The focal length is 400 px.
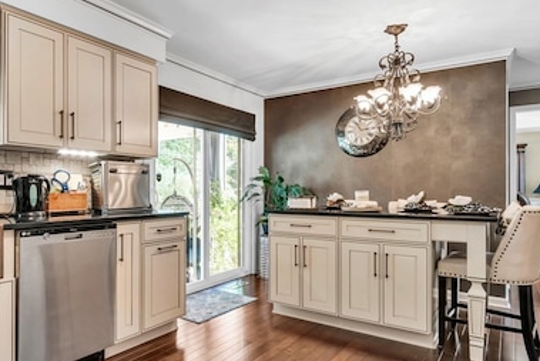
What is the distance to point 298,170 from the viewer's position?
17.7 feet

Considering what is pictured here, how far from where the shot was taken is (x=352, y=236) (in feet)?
10.8

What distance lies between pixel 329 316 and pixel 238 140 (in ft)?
8.91

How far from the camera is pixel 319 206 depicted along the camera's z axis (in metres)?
5.17

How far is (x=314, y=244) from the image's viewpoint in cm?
344

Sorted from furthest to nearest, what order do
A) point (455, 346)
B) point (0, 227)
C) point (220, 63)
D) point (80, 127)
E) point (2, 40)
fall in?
point (220, 63), point (455, 346), point (80, 127), point (2, 40), point (0, 227)

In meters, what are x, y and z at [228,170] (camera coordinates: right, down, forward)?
(-0.57, -0.13, 5.15)

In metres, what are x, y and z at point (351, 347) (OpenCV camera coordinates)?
(0.57, 1.23, 3.02)

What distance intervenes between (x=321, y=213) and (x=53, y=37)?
2404 mm

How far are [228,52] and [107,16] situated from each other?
139cm

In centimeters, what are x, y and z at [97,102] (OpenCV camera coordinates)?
(-128, -58, 277)

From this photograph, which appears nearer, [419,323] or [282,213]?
[419,323]

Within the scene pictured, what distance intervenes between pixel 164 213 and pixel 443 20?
2712 millimetres

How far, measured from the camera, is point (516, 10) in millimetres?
3421

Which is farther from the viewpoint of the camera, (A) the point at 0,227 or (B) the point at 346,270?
(B) the point at 346,270

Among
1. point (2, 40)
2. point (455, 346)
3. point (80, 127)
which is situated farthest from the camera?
point (455, 346)

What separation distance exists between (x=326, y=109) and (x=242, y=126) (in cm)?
107

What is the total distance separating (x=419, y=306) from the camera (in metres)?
3.06

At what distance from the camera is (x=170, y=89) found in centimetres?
391

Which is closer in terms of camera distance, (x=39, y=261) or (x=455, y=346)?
(x=39, y=261)

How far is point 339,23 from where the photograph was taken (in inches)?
136

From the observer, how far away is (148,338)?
9.55 feet

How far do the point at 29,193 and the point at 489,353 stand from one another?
11.2 ft
